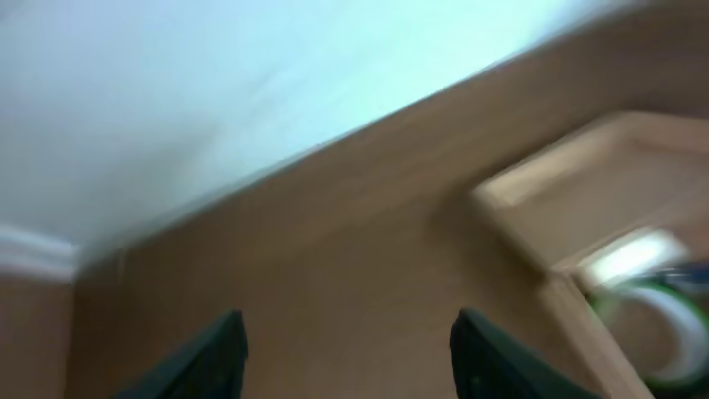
To line up with the gripper, the green roll seen at (x=665, y=323) should be shifted sideways, as seen in the image, to the left.
To reach the green roll seen at (x=665, y=323), the box seen at (x=521, y=188) would have to move horizontally in the image, toward the right.
Vertical direction in the photo, the green roll seen at (x=665, y=323) to the box seen at (x=521, y=188): up.
